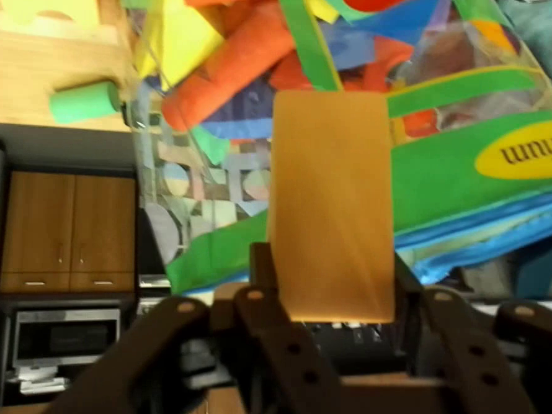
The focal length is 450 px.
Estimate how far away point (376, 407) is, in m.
0.09
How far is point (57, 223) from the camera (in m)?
2.58
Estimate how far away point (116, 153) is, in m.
2.66
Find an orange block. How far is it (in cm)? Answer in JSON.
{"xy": [332, 204], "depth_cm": 14.7}
